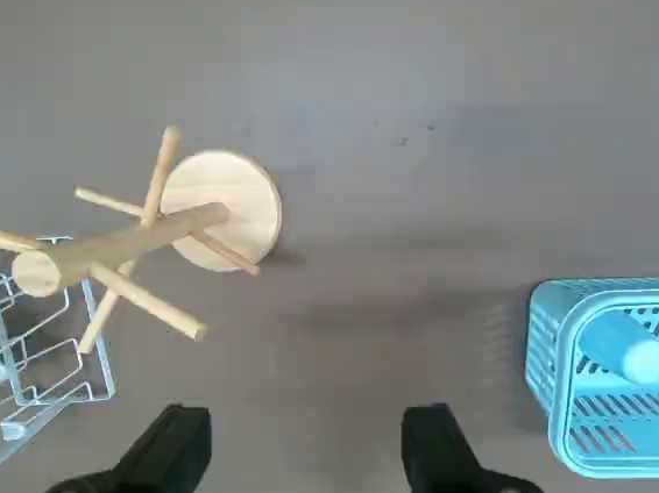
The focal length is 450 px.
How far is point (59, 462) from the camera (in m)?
0.655
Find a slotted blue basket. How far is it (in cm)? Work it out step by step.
Pixel: (615, 429)
Edge pixels: (615, 279), (615, 477)
Size in pixels = 477 - 279 = 198 px
True size: about 23.0 cm
Distance from the camera = focal length * true size / size in pixels = 450 * 23.0 / 198 = 52.3 cm
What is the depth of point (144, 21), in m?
0.511
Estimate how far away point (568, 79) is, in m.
0.517
